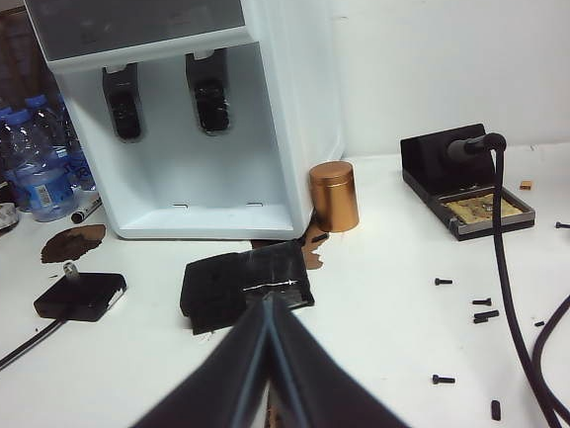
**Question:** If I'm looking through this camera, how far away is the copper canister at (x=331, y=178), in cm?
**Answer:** It's 44.8cm away.

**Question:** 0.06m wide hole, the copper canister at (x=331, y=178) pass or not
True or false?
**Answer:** True

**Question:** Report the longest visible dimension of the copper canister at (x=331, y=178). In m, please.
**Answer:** 0.072m end to end.

